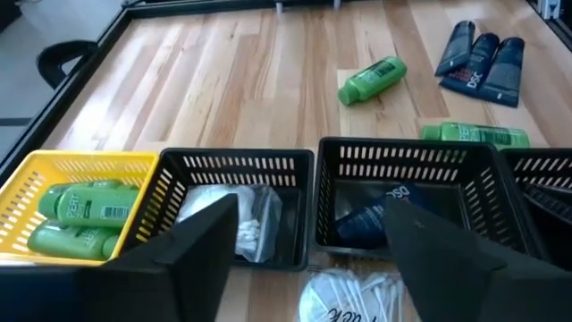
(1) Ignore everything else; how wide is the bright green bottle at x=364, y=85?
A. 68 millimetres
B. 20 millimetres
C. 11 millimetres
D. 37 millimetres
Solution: D
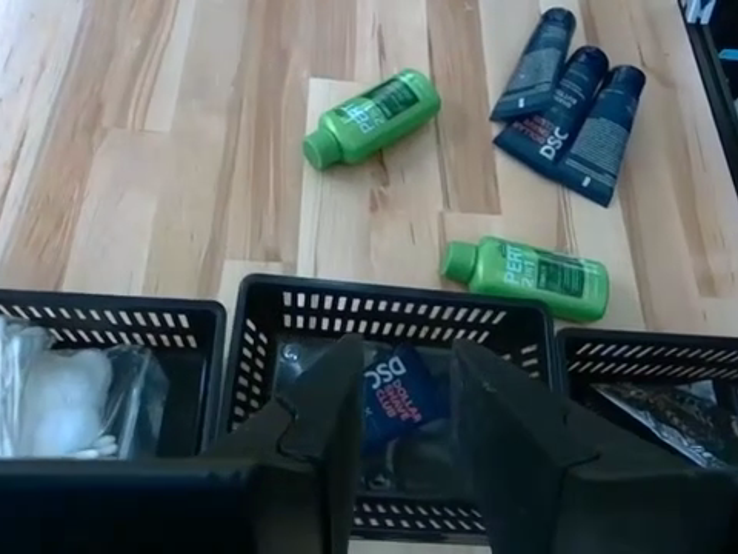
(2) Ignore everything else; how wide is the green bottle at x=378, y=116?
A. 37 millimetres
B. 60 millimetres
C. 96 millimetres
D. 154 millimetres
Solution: A
